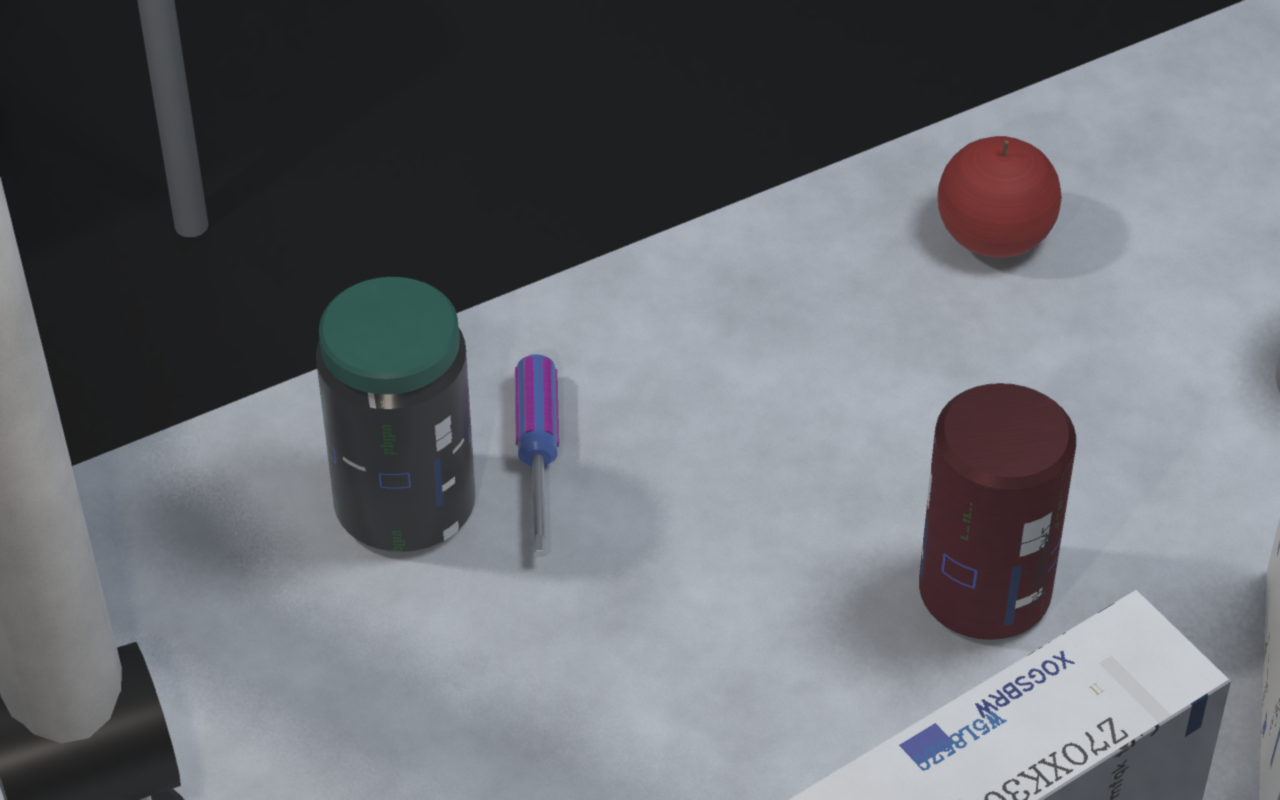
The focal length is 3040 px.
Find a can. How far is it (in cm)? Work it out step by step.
Position in the image: (995, 510)
Endpoints: (927, 503), (1064, 519)
Apparent size = √((1064 - 927)² + (519 - 503)²) = 138 px
Real size ≈ 6.5 cm
Depth = focal length × real size / apparent size = 3040 × 6.5 / 138 = 143.2 cm
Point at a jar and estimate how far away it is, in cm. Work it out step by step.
Position in the image: (396, 414)
Endpoints: (323, 421), (469, 407)
Apparent size = √((469 - 323)² + (421 - 407)²) = 147 px
Real size ≈ 7.1 cm
Depth = focal length × real size / apparent size = 3040 × 7.1 / 147 = 146.8 cm
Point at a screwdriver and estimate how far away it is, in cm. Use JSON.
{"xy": [537, 430], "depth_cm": 155.2}
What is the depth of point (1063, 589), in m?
1.51
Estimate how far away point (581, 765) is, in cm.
144.0
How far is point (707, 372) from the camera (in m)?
1.61
